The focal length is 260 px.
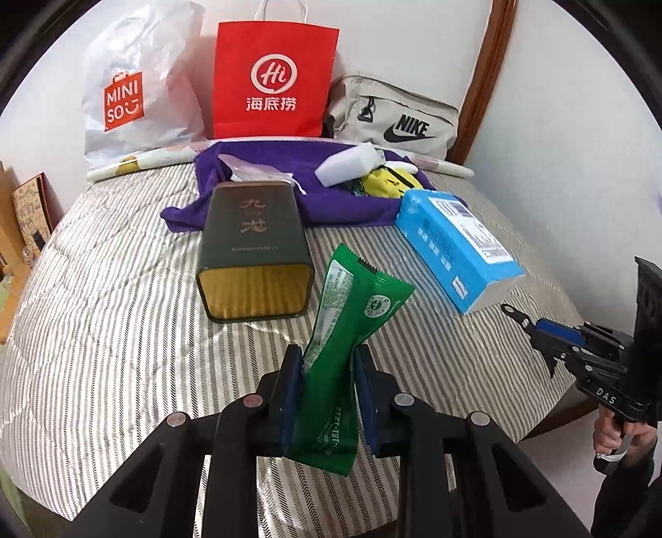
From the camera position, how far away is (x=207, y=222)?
17.7 cm

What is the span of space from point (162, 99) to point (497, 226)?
0.667 m

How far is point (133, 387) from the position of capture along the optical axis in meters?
0.138

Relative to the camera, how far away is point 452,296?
248 millimetres

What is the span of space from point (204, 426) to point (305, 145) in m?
0.445

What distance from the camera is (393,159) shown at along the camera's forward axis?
442mm

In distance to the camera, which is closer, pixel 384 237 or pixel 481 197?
pixel 384 237

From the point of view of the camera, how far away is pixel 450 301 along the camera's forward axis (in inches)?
9.89

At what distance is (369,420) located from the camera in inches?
2.89

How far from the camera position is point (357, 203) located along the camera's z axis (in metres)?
0.284

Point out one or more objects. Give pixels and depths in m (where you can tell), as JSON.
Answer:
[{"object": "green foil packet", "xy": [352, 315], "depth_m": 0.106}, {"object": "Miniso plastic bag", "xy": [128, 91]}, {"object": "tissue pack", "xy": [455, 248], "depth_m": 0.231}, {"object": "beige Nike bag", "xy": [397, 116], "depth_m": 0.445}, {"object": "striped bed cover", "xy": [104, 323]}, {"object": "white sponge", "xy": [348, 166], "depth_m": 0.304}]

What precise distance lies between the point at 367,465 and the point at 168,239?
0.287 metres

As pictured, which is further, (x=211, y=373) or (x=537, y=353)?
(x=537, y=353)

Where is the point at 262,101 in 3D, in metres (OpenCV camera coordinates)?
(-0.124, -0.352, 0.379)

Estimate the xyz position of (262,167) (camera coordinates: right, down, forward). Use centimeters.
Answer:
(-9.1, -16.8, 32.2)

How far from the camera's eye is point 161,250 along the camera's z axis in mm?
229

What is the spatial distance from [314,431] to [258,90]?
1.699 feet

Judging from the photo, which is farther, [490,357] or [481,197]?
[481,197]
